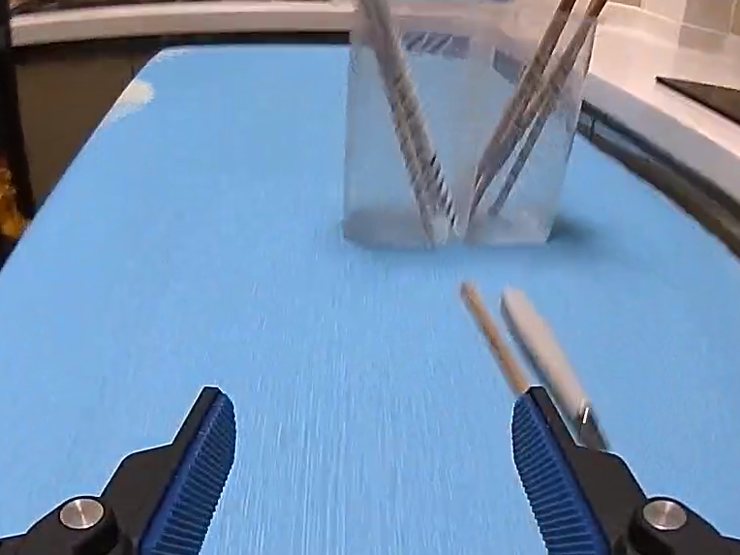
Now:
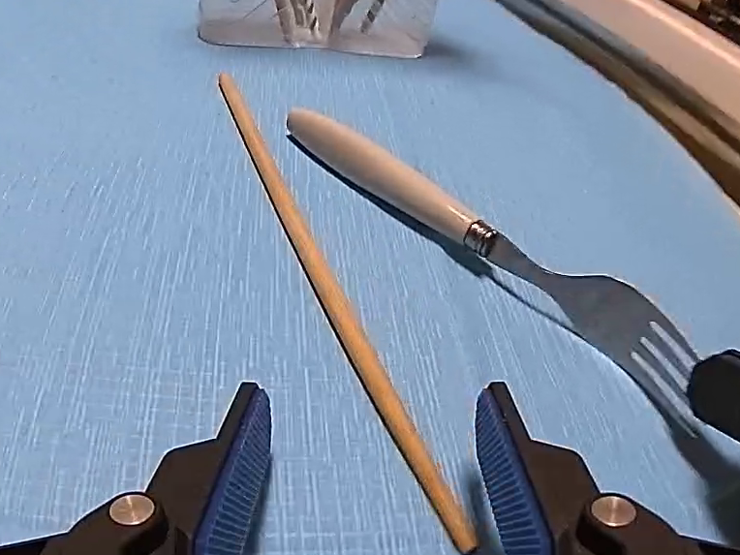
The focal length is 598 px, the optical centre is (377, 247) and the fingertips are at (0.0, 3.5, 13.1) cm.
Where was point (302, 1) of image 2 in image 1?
[437, 189]
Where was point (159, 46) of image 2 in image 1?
[313, 247]
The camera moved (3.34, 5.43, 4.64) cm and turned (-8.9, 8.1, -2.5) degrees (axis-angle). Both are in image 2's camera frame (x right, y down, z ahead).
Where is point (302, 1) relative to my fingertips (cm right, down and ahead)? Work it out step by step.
In image 1: (437, 189)
Lens distortion: too large to triangulate
Depth: about 32.4 cm
Right of the camera: about -4.3 cm
Down from the camera: about -14.2 cm
Offset = (right, down, depth) - fingertips = (-4.3, -14.2, 32.4) - (0.0, 3.5, 13.1) = (-4.3, -17.7, 19.3) cm
Is that point where the fingertips would close? no
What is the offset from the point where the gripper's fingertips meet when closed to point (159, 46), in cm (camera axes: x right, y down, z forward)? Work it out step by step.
In image 1: (313, 247)
Lens distortion: too large to triangulate
Depth: about 30.6 cm
Right of the camera: about -12.2 cm
Down from the camera: about -11.3 cm
Offset = (right, down, depth) - fingertips = (-12.2, -11.3, 30.6) - (0.0, 3.5, 13.1) = (-12.2, -14.8, 17.5) cm
Is that point where the fingertips would close? no
